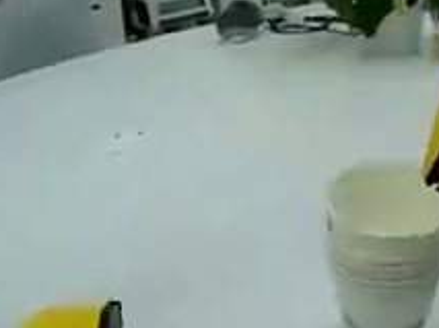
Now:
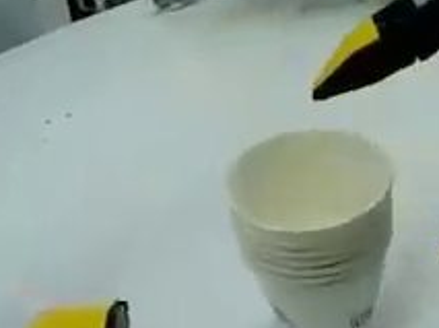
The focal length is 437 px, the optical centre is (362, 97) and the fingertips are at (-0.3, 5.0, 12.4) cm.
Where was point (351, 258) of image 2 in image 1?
[412, 277]
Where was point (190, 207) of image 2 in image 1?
[249, 232]
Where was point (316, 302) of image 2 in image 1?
[379, 310]
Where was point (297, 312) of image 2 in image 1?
[363, 318]
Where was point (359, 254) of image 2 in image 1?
[419, 275]
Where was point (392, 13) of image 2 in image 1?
out of view
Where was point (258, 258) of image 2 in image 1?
[338, 265]
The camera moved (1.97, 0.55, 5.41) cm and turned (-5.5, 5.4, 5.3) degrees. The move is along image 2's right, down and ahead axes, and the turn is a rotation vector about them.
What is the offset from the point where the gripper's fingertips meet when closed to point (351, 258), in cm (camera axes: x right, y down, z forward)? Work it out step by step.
In image 1: (412, 277)
Lens distortion: too large to triangulate
Depth ~ 17.3 cm
Right of the camera ~ -0.5 cm
Down from the camera ~ 6.7 cm
From the fingertips = (right, down, depth) - fingertips = (-0.5, 6.7, 17.3) - (-0.3, 5.0, 12.4) = (-0.2, 1.7, 4.9) cm
Between the fingers? no
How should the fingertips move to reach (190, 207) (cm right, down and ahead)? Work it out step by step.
In image 1: (249, 232)
Lens distortion: too large to triangulate
Depth ~ 33.9 cm
Right of the camera ~ -14.4 cm
Down from the camera ~ 9.2 cm
From the fingertips = (right, down, depth) - fingertips = (-14.4, 9.2, 33.9) - (-0.3, 5.0, 12.4) = (-14.1, 4.2, 21.5) cm
Between the fingers? no
